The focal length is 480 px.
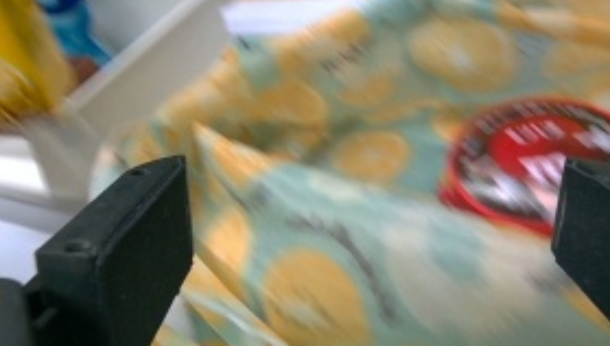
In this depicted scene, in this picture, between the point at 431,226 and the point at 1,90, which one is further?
the point at 1,90

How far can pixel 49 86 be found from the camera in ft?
0.666

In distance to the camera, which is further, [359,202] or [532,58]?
[532,58]

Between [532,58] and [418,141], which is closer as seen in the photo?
[532,58]

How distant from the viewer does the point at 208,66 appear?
0.383m

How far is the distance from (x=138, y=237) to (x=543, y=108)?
0.154 metres

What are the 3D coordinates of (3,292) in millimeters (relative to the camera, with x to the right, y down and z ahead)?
(-39, 15, 64)

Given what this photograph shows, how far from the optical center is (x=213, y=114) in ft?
0.790

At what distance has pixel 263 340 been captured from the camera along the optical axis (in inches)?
7.02

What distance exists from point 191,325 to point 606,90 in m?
0.218

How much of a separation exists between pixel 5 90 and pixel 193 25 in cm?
18.3

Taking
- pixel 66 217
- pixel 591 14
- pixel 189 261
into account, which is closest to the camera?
pixel 189 261

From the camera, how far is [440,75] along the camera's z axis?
0.241 metres

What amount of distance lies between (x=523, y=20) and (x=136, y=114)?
0.810 ft

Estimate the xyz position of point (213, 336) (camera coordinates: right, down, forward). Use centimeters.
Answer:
(-4.1, 7.2, 21.8)

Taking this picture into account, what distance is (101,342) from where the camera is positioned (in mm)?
68

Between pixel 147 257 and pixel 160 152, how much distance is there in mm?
175

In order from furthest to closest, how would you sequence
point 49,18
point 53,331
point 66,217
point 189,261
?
1. point 49,18
2. point 66,217
3. point 189,261
4. point 53,331

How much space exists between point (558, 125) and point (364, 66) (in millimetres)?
109

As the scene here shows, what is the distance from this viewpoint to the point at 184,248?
92mm

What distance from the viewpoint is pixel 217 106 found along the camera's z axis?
239 mm

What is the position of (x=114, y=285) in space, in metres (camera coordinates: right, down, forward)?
(-0.026, 0.016, 0.068)

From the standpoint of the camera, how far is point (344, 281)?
0.157m
